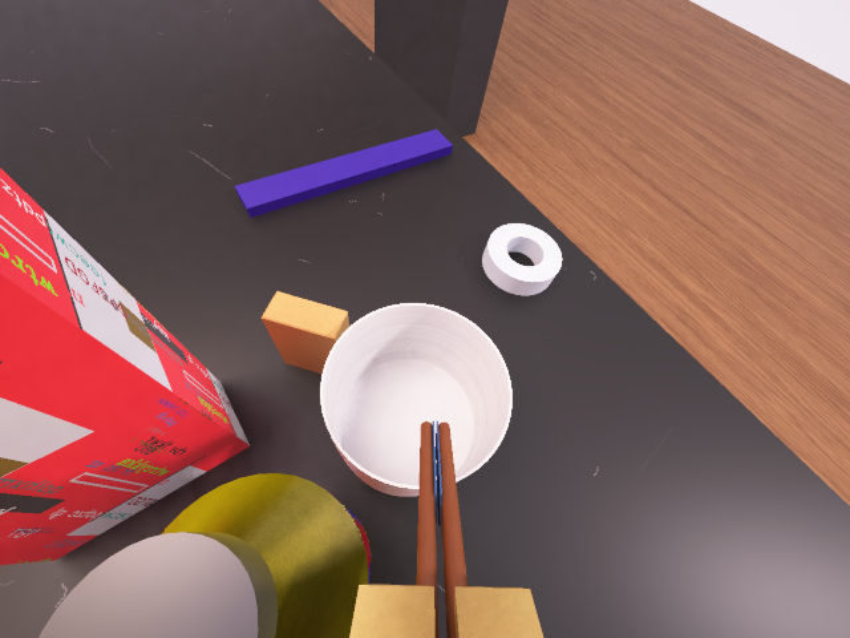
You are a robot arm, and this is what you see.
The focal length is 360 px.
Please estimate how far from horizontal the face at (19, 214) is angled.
90 degrees
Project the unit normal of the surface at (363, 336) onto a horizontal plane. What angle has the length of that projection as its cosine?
1 degree
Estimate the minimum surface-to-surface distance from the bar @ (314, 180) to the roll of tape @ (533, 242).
119 mm
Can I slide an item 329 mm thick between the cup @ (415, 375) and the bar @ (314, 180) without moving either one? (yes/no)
no
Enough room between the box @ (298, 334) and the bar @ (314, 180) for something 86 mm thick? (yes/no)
yes
